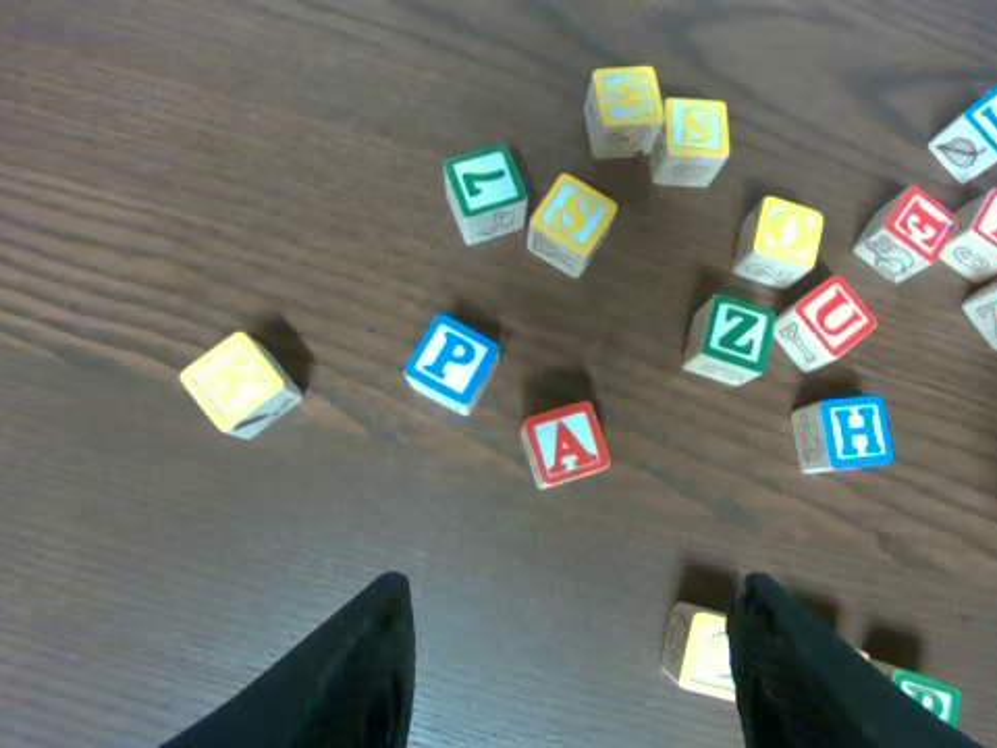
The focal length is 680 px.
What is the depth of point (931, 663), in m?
0.31
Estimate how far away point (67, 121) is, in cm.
31.2
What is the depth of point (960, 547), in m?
0.32
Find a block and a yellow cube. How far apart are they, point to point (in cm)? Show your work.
Block: pixel (237, 383), depth: about 26.7 cm
Yellow cube: pixel (782, 227), depth: about 31.0 cm
Gap in the image plane: about 24.0 cm
Depth gap = 31.0 - 26.7 = 4.3 cm
Distance = sqrt(gap in the image plane^2 + depth gap^2) = sqrt(24.0^2 + 4.3^2) = 24.4 cm
